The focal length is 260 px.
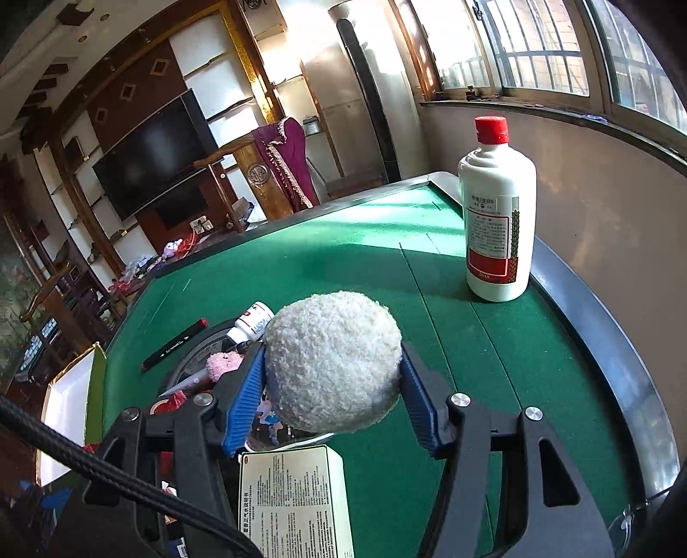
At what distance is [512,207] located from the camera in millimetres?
185

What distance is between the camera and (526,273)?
0.756 ft

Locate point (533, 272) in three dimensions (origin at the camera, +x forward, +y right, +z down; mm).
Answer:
(252, 248, -13)

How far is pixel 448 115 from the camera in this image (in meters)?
1.271

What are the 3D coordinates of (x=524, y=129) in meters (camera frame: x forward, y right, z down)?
(0.758, 0.837, -0.657)

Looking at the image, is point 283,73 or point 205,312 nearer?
point 205,312

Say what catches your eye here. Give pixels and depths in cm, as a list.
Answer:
- fluffy cream ball (333, 361): 10.2 cm
- dark TV (159, 150): 163.5 cm

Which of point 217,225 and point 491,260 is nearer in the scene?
point 491,260

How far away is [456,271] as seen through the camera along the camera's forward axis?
317 mm

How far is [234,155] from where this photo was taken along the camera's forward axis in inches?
39.56

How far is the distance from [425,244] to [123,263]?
9.973 ft

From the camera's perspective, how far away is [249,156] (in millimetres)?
1024

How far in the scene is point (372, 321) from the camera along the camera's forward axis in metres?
0.108

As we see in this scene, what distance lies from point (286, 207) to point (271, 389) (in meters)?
1.136

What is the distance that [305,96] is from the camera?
63.73 inches

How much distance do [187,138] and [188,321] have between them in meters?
1.879

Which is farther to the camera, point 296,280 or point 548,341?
point 296,280

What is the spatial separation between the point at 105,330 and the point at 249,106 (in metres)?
1.860
